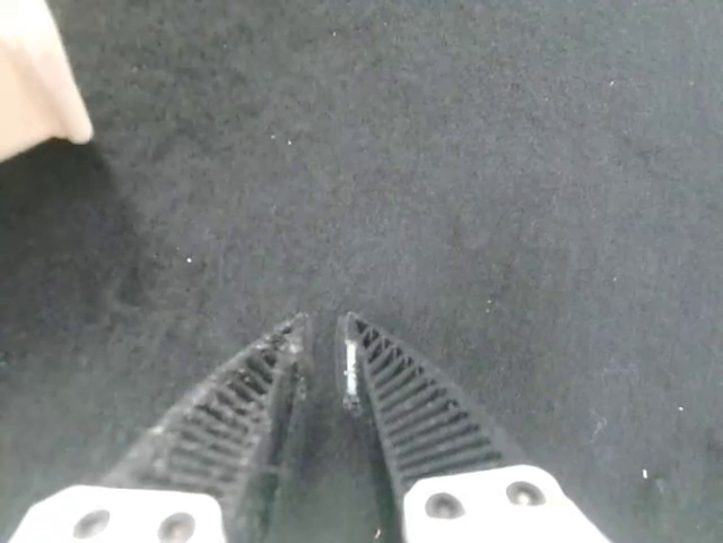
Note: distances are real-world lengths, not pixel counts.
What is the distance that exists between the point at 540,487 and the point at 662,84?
0.21 metres

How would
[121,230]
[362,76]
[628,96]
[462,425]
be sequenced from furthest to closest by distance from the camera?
[628,96], [362,76], [121,230], [462,425]

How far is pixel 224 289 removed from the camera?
14.6cm

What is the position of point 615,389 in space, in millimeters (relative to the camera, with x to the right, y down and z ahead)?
(96, 46, 189)

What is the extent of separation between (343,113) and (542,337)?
10.4 cm

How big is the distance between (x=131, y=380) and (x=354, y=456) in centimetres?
6.5

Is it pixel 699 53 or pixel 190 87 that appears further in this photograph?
pixel 699 53

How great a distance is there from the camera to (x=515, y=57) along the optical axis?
7.77 inches

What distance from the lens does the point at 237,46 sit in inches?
6.25

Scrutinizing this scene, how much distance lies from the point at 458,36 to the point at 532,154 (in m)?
0.05

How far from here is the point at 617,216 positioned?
0.20m

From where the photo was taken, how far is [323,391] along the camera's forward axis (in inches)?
5.59

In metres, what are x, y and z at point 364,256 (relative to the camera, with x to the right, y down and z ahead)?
(0.003, -0.002, 0.162)

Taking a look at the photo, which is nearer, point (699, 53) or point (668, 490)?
point (668, 490)

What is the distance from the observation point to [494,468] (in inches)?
3.37

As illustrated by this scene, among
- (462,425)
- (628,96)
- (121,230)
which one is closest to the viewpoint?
(462,425)

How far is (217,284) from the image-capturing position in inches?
5.72

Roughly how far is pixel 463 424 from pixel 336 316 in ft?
0.22

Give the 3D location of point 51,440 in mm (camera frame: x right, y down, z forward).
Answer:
(-74, 43, 126)

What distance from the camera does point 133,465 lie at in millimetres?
85

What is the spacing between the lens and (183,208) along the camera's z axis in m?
0.14

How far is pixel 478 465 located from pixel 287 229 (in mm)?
91

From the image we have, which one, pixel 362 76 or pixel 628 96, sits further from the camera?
pixel 628 96
